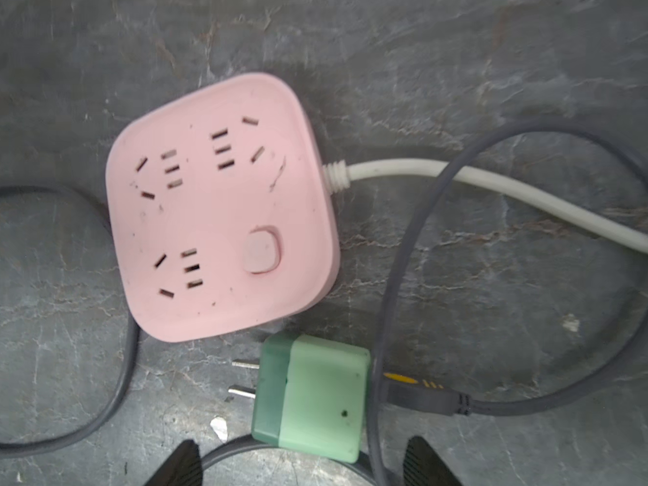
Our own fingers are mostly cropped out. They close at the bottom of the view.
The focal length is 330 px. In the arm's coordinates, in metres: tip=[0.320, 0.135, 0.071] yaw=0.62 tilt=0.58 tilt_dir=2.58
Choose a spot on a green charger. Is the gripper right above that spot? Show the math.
Green charger: at (310, 402)
Going straight down, the gripper lands at: (319, 420)
Gap right in the picture ≈ -0.003 m
Gap up in the picture ≈ 0.006 m
Picture right, in the arm's axes = (cos(yaw), sin(yaw)) = (cos(0.62), sin(0.62)) = (0.814, 0.581)
Picture up, in the arm's axes = (-sin(yaw), cos(yaw)) = (-0.581, 0.814)
Move = gap right * picture right + gap up * picture up = -0.003 * (0.814, 0.581) + 0.006 * (-0.581, 0.814) = (-0.006, 0.003) m
Goal = tip + move = (0.320, 0.135) + (-0.006, 0.003) = (0.314, 0.138) m
Length of the move = sqrt((-0.006)^2 + 0.003^2) = 0.007 m
Lined up (within 0.02 m)? 0.007 < 0.02, so yes
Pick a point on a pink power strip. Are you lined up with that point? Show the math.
Pink power strip: at (221, 207)
Going straight down, the gripper lands at: (319, 420)
Gap right in the picture ≈ -0.039 m
Gap up in the picture ≈ 0.078 m
Picture right, in the arm's axes = (cos(yaw), sin(yaw)) = (cos(0.62), sin(0.62)) = (0.814, 0.581)
Picture up, in the arm's axes = (-sin(yaw), cos(yaw)) = (-0.581, 0.814)
Move = gap right * picture right + gap up * picture up = -0.039 * (0.814, 0.581) + 0.078 * (-0.581, 0.814) = (-0.077, 0.041) m
Goal = tip + move = (0.320, 0.135) + (-0.077, 0.041) = (0.243, 0.176) m
Length of the move = sqrt((-0.077)^2 + 0.041^2) = 0.087 m
Lined up (within 0.02 m)? 0.087 >= 0.02, so no
